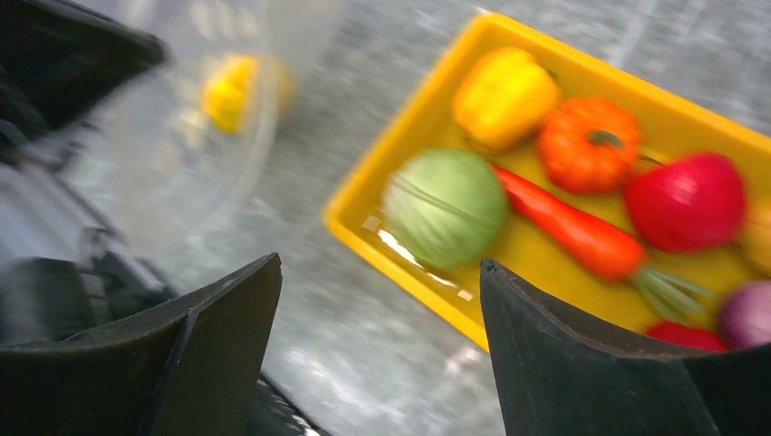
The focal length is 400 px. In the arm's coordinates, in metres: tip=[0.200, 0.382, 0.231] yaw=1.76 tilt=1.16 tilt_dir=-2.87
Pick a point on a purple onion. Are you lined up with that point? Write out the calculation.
Purple onion: pixel (745, 313)
Where the gripper would land if it went straight down: (427, 297)
Offset right in the picture: about 0.214 m
Offset up in the picture: about -0.015 m
Picture right, in the arm's axes = (cos(yaw), sin(yaw)) = (cos(1.76), sin(1.76)) = (-0.188, 0.982)
Picture up, in the arm's axes = (-sin(yaw), cos(yaw)) = (-0.982, -0.188)
Move = offset right * picture right + offset up * picture up = 0.214 * (-0.188, 0.982) + (-0.015) * (-0.982, -0.188) = (-0.026, 0.213) m
Target = tip + move = (0.200, 0.382) + (-0.026, 0.213) = (0.174, 0.595) m
Length of the move = sqrt((-0.026)^2 + 0.213^2) = 0.215 m
Lined up (within 0.02 m)? 0.215 >= 0.02, so no
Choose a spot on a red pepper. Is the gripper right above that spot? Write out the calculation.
Red pepper: pixel (670, 331)
Where the gripper would land if it went straight down: (427, 297)
Offset right in the picture: about 0.170 m
Offset up in the picture: about -0.025 m
Picture right, in the arm's axes = (cos(yaw), sin(yaw)) = (cos(1.76), sin(1.76)) = (-0.188, 0.982)
Picture up, in the arm's axes = (-sin(yaw), cos(yaw)) = (-0.982, -0.188)
Move = offset right * picture right + offset up * picture up = 0.170 * (-0.188, 0.982) + (-0.025) * (-0.982, -0.188) = (-0.007, 0.172) m
Target = tip + move = (0.200, 0.382) + (-0.007, 0.172) = (0.193, 0.554) m
Length of the move = sqrt((-0.007)^2 + 0.172^2) = 0.172 m
Lined up (within 0.02 m)? 0.172 >= 0.02, so no
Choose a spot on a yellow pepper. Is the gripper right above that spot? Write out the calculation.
Yellow pepper: pixel (506, 95)
Where the gripper would land if it went straight down: (427, 297)
Offset right in the picture: about 0.071 m
Offset up in the picture: about 0.163 m
Picture right, in the arm's axes = (cos(yaw), sin(yaw)) = (cos(1.76), sin(1.76)) = (-0.188, 0.982)
Picture up, in the arm's axes = (-sin(yaw), cos(yaw)) = (-0.982, -0.188)
Move = offset right * picture right + offset up * picture up = 0.071 * (-0.188, 0.982) + 0.163 * (-0.982, -0.188) = (-0.173, 0.039) m
Target = tip + move = (0.200, 0.382) + (-0.173, 0.039) = (0.027, 0.421) m
Length of the move = sqrt((-0.173)^2 + 0.039^2) = 0.177 m
Lined up (within 0.02 m)? 0.177 >= 0.02, so no
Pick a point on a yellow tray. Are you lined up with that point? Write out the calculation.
Yellow tray: pixel (684, 129)
Where the gripper would land if it went straight down: (427, 297)
Offset right in the picture: about 0.204 m
Offset up in the picture: about 0.127 m
Picture right, in the arm's axes = (cos(yaw), sin(yaw)) = (cos(1.76), sin(1.76)) = (-0.188, 0.982)
Picture up, in the arm's axes = (-sin(yaw), cos(yaw)) = (-0.982, -0.188)
Move = offset right * picture right + offset up * picture up = 0.204 * (-0.188, 0.982) + 0.127 * (-0.982, -0.188) = (-0.163, 0.176) m
Target = tip + move = (0.200, 0.382) + (-0.163, 0.176) = (0.037, 0.558) m
Length of the move = sqrt((-0.163)^2 + 0.176^2) = 0.240 m
Lined up (within 0.02 m)? 0.240 >= 0.02, so no
